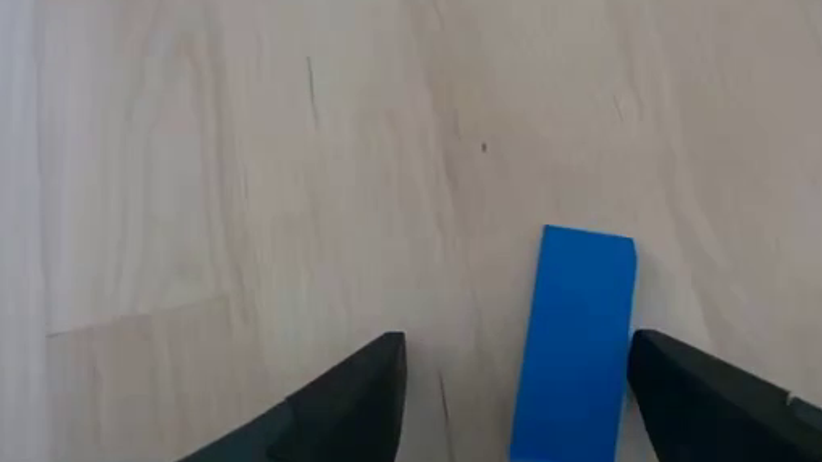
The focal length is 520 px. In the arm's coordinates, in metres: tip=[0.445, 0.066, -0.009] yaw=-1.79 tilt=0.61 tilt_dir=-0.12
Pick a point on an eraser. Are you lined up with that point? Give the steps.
Eraser: pixel (574, 349)
Spot straight below the gripper: (530, 359)
Offset right in the image ~ 0.009 m
Offset up in the image ~ 0.001 m
Image right, in the arm's axes = (cos(yaw), sin(yaw)) = (cos(-1.79), sin(-1.79)) = (-0.217, -0.976)
Image up, in the arm's axes = (-sin(yaw), cos(yaw)) = (0.976, -0.217)
Move = offset right * image right + offset up * image up = 0.009 * (-0.217, -0.976) + 0.001 * (0.976, -0.217) = (-0.001, -0.009) m
New position = tip + move = (0.445, 0.066) + (-0.001, -0.009) = (0.444, 0.057) m
Distance to move = sqrt((-0.001)**2 + (-0.009)**2) = 0.009 m
Lined up (within 0.02 m)? 0.009 < 0.02, so yes
